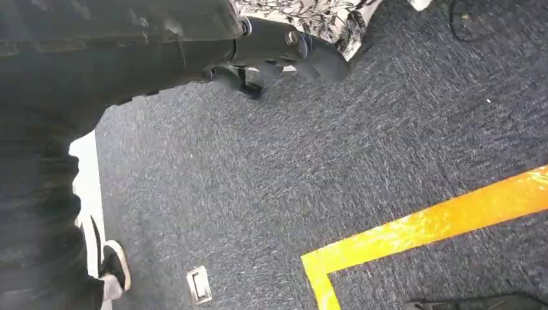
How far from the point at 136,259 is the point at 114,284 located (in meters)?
0.297

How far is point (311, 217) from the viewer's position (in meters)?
0.652

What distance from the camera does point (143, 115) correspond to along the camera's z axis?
1162mm

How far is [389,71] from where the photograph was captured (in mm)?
576

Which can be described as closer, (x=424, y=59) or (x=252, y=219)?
(x=424, y=59)

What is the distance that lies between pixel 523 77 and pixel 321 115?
36.9 centimetres

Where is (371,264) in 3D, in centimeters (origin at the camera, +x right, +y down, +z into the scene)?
(18.9, 22.0, 56.1)

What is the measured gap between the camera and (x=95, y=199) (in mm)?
1450

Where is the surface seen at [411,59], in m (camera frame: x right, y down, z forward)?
(0.267, -0.196, 0.552)

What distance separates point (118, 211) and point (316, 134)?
101.5 cm

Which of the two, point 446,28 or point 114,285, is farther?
point 114,285

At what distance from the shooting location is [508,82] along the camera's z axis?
457 millimetres

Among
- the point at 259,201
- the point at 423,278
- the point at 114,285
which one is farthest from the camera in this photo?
the point at 114,285

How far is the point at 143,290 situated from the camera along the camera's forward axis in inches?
41.31

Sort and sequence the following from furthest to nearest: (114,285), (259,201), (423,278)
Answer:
(114,285) > (259,201) > (423,278)

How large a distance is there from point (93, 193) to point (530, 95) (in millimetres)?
1746

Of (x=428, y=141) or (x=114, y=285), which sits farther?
(x=114, y=285)

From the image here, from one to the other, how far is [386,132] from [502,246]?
0.893 ft

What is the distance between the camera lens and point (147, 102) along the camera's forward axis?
3.782ft

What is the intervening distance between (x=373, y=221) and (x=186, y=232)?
627 millimetres

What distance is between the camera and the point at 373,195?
22.53 inches

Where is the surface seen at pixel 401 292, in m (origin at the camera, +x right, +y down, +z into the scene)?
(0.234, 0.259, 0.523)

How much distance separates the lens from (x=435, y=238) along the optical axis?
1.632ft
